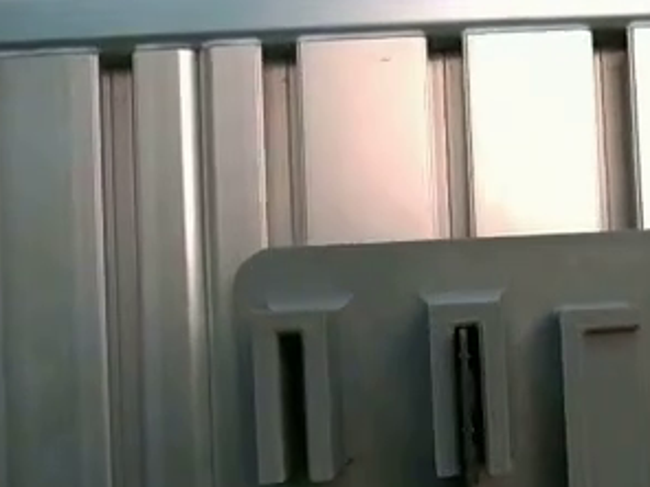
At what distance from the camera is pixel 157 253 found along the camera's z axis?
0.21m

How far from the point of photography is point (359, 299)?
0.658 ft

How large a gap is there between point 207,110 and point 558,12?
0.285ft

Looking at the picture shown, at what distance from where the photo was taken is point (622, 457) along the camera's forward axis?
7.20 inches

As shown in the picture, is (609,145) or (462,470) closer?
(462,470)

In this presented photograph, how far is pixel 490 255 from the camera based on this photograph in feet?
0.65

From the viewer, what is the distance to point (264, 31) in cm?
21.3

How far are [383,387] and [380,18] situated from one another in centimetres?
8.7

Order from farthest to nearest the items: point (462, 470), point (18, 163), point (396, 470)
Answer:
point (18, 163) → point (396, 470) → point (462, 470)

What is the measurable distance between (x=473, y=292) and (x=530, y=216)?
24 mm

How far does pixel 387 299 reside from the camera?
7.86 inches

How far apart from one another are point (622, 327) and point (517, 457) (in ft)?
0.13

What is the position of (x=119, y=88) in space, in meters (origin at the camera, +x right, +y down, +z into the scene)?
(-0.049, -0.037, 0.218)

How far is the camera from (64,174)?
8.51 inches

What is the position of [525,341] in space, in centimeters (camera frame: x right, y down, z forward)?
(4.6, 2.2, 19.4)

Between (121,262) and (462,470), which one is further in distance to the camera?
(121,262)

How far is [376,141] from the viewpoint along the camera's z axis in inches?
8.19

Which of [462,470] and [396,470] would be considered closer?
[462,470]

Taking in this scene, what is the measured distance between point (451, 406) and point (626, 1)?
10.6 cm

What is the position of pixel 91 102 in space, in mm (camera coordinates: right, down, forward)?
(-55, -34, 217)

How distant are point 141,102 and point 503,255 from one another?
0.09 meters

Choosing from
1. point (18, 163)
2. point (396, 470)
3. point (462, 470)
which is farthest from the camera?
point (18, 163)

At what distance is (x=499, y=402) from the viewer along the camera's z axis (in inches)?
6.90
